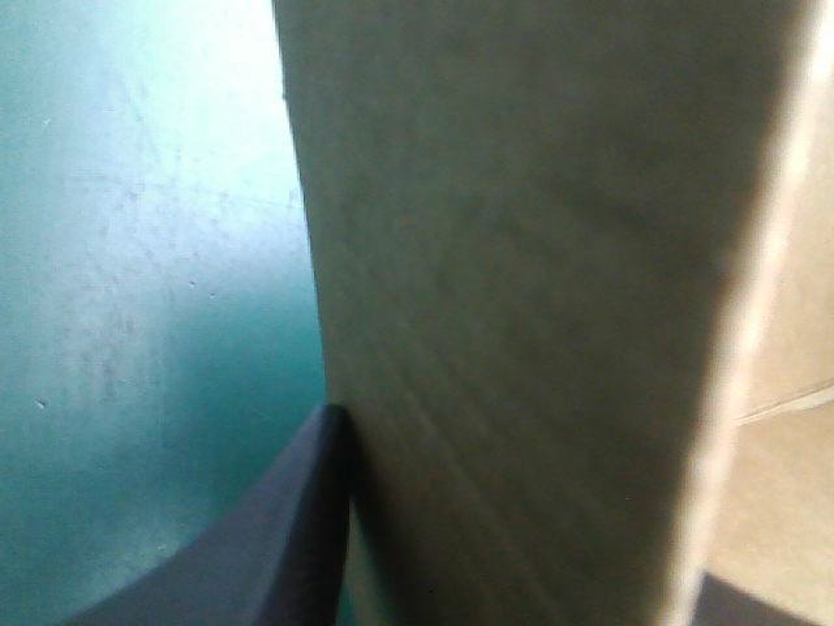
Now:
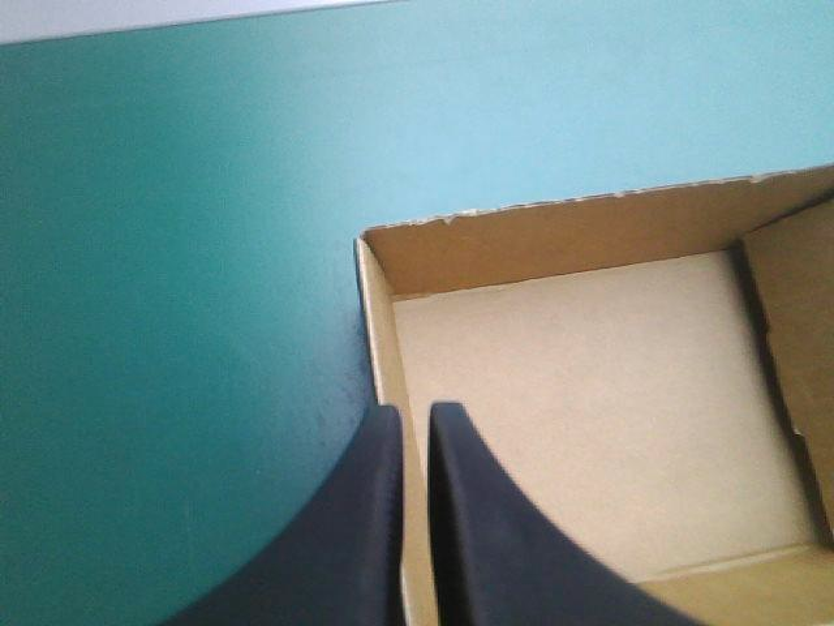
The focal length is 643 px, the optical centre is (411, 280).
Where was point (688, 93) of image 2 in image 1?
out of view
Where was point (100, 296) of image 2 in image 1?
out of view
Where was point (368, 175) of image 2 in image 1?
out of view
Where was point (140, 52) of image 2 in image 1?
out of view
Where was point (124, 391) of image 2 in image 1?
out of view
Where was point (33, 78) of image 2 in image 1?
out of view
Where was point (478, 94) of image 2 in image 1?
out of view
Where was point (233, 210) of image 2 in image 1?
out of view
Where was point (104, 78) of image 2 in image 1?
out of view
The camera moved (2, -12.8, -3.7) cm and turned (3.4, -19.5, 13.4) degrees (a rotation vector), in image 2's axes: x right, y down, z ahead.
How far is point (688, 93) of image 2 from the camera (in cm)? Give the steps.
In image 1: out of view, so can't triangulate
Depth by eye ≈ 43.9 cm
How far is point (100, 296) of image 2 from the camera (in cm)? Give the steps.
In image 1: out of view, so can't triangulate
Depth by eye ≈ 39.2 cm
